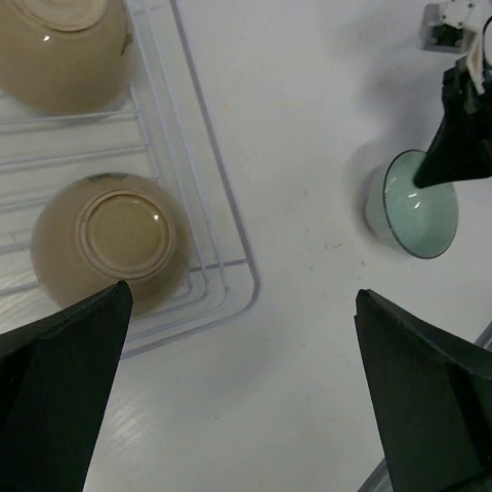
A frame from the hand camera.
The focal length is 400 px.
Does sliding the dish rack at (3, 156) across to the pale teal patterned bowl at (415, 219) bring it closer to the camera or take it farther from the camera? farther
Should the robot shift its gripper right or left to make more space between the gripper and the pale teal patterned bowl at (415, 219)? left
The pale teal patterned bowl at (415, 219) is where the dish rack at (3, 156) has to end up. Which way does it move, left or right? right
